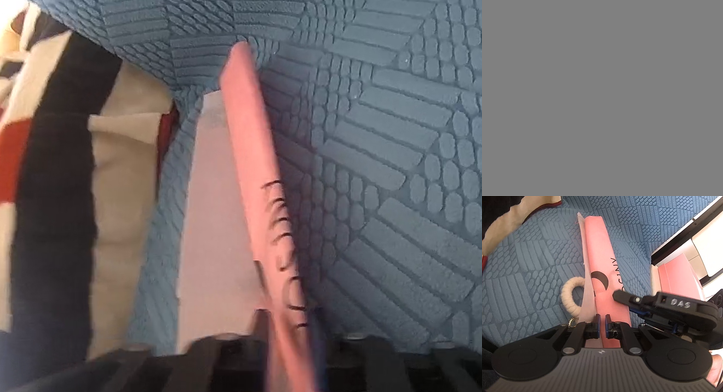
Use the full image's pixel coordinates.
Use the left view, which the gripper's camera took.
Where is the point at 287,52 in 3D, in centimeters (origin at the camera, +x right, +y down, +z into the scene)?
(3.3, -10.9, 29.6)

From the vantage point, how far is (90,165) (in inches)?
15.45

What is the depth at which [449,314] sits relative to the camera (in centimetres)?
13.4

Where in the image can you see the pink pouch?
(263, 189)

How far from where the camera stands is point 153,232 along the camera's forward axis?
1.291 ft

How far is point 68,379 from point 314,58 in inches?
9.90

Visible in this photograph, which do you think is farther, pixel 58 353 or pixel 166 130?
pixel 166 130

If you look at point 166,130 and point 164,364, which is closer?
point 164,364

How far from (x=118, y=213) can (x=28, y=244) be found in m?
0.097

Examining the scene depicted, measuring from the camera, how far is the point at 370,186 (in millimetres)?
190

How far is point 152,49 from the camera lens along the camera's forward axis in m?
0.362

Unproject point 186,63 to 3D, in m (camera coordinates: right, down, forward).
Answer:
(-0.054, -0.127, 0.376)

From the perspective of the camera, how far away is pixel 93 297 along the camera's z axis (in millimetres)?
362

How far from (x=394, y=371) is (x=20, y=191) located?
365 mm

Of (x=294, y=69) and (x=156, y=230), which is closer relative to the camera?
(x=294, y=69)

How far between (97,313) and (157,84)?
245 millimetres

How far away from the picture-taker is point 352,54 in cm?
24.0

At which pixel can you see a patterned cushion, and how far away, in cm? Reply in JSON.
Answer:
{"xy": [5, 189], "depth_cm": 34.4}

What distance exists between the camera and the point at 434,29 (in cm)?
19.3
